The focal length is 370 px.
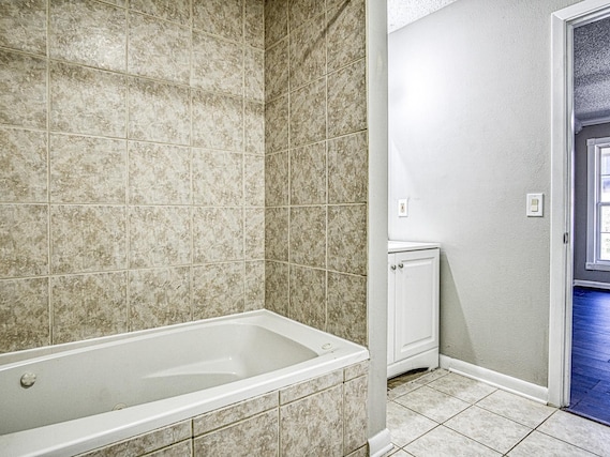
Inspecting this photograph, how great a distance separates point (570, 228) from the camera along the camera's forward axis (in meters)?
1.94

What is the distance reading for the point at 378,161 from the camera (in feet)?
5.04

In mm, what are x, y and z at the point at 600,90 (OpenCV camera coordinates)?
(3363, -1572, 4145)

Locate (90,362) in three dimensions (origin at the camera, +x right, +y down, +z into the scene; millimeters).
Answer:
(-883, 552, 1525)

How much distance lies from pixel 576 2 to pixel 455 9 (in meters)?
0.73

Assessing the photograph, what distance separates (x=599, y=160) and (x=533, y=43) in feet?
14.4

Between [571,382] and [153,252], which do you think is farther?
[571,382]

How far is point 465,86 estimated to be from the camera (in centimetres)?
233

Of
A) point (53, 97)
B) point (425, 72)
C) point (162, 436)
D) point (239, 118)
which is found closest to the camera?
point (162, 436)

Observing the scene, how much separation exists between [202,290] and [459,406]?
150 centimetres

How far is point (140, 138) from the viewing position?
1692 mm

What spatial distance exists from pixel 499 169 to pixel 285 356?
164cm

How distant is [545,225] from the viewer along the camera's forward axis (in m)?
1.98

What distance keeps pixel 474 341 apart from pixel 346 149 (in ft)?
5.12

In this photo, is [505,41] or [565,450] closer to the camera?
[565,450]

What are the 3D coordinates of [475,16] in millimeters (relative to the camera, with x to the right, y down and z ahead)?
(1061, -1321, 2278)

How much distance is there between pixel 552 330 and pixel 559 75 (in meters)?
1.34

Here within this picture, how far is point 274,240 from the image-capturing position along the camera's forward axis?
2.04 metres

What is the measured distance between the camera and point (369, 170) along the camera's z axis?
1504mm

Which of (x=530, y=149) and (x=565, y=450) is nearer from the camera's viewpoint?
(x=565, y=450)

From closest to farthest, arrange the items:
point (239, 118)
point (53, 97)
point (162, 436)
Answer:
point (162, 436)
point (53, 97)
point (239, 118)

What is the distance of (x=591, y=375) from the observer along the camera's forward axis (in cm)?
235

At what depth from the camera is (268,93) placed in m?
2.06
